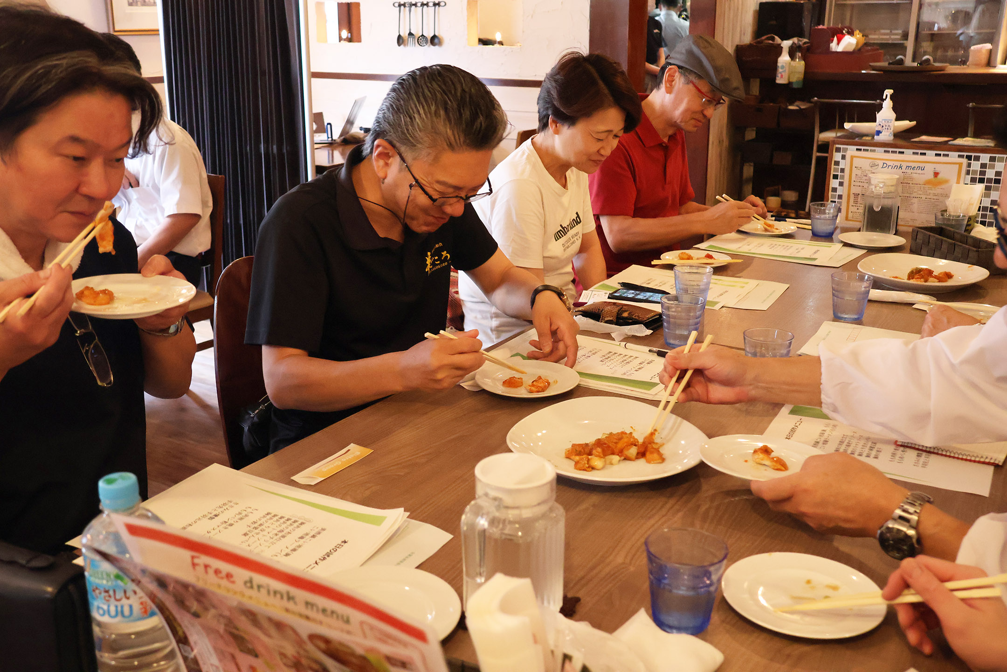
**Question:** For a two-finger grasp, how wide is the glass of water near 684,577?
A. 0.12 meters
B. 0.07 meters
C. 0.20 meters
**Answer:** B.

**Question:** Identify whichever of the white ceramic plate near 597,423 and the glass of water near 684,577 lies farther from the camera.
A. the glass of water
B. the white ceramic plate
**Answer:** B.

**Question:** Where along the depth axis is the paper menu near 277,519, counting from the camera?
A. 1.26 meters
B. 0.58 meters
C. 2.73 meters
**Answer:** A.

**Question:** Figure out the length of the white ceramic plate near 597,423.
A. 0.12 meters
B. 0.24 meters
**Answer:** B.

